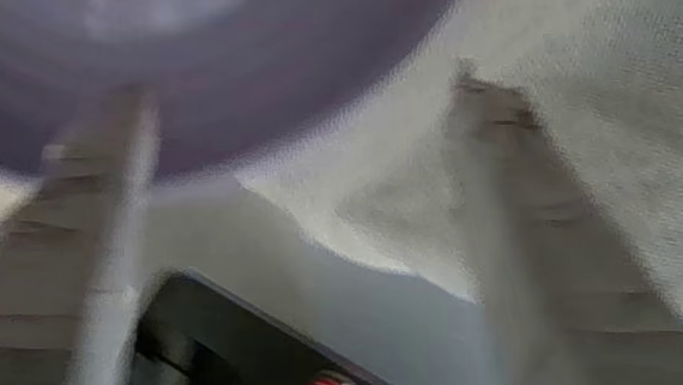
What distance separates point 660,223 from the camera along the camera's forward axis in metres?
0.133

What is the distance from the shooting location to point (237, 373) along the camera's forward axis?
494 mm

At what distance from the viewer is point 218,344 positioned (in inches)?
19.44

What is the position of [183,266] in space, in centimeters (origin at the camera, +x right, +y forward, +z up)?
(-10.1, 48.5, -4.7)

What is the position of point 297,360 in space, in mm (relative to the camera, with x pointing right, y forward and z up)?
(-28, 473, -101)

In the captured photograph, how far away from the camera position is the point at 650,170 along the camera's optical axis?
13.0cm

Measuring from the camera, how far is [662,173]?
13.0 centimetres

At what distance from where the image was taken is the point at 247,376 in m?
0.493

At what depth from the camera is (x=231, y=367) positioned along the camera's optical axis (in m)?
0.543

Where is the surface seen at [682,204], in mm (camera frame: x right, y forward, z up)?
(53, 130, -2)

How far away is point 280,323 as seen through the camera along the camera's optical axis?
0.473 metres

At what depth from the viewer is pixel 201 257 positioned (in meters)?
0.476
